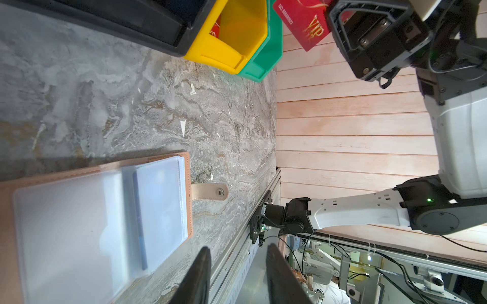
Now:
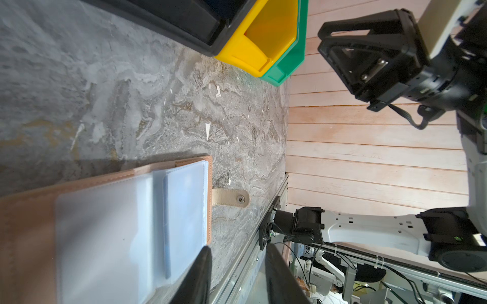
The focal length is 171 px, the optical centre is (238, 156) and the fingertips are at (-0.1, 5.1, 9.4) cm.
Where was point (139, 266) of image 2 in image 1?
[112, 258]
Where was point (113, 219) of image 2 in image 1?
[79, 212]
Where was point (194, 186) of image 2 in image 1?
[168, 181]
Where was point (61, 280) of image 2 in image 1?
[24, 268]
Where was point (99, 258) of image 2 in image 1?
[65, 249]
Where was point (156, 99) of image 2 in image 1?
[123, 99]
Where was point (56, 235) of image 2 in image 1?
[16, 227]
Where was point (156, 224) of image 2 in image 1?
[128, 217]
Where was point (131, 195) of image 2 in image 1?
[97, 189]
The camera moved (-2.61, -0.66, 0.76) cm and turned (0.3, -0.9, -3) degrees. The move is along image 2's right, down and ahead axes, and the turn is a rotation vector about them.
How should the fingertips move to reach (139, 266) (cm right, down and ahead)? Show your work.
In image 1: (112, 258)
Lens distortion: small
Corrected for the turn = (112, 258) rotated by (-0.3, 0.9, 3) degrees = (111, 251)
Shift in x = 111 - 139 = -28 px
Pixels from centre = 111 - 238 = -127 px
Depth = (focal length * move right - pixels from centre * move ahead) / shift = (171 * (-2.61) - (-127) * 0.76) / (-28) = (-446.31 - (-96.52)) / (-28) = -349.79 / (-28) = 12.5 cm
Right of the camera ~ -7.2 cm
Down from the camera ~ 7.5 cm
Offset = (right, down, depth) - fingertips = (-7.2, 7.5, 12.5) - (-0.1, 5.1, 9.4) = (-7.1, 2.4, 3.1) cm
Between the fingers? no
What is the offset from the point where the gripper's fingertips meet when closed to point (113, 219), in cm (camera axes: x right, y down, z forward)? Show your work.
In image 1: (79, 212)
Lens distortion: small
Corrected for the turn = (79, 212) rotated by (-0.3, 0.9, 3) degrees = (81, 204)
Shift in x = 81 - 113 = -32 px
Pixels from centre = 81 - 238 = -157 px
Depth = (focal length * move right - pixels from centre * move ahead) / shift = (171 * (-2.61) - (-157) * 0.76) / (-32) = (-446.31 - (-119.32)) / (-32) = -326.99 / (-32) = 10.2 cm
Right of the camera ~ -7.5 cm
Down from the camera ~ 3.5 cm
Offset = (right, down, depth) - fingertips = (-7.5, 3.5, 10.2) - (-0.1, 5.1, 9.4) = (-7.4, -1.6, 0.8) cm
Between the fingers? no
